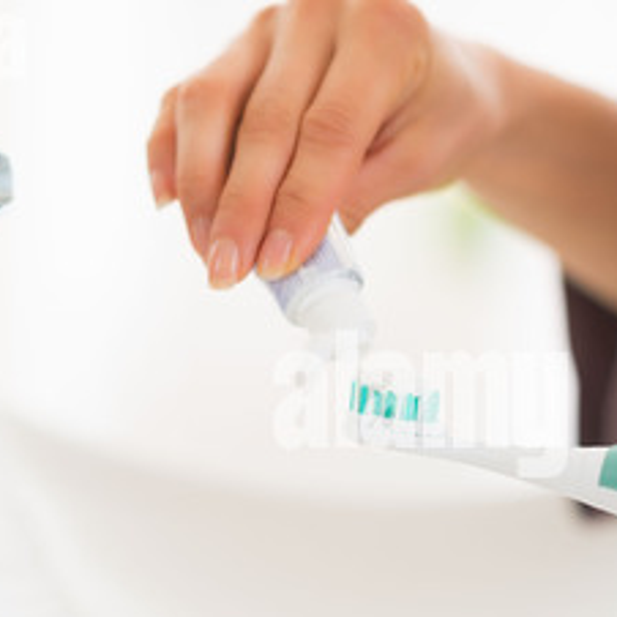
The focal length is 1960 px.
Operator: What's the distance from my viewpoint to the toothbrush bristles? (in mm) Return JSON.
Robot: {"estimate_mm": 570}
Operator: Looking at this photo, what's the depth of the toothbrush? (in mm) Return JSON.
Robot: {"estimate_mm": 563}
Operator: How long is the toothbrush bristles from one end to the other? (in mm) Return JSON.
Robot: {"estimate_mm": 27}
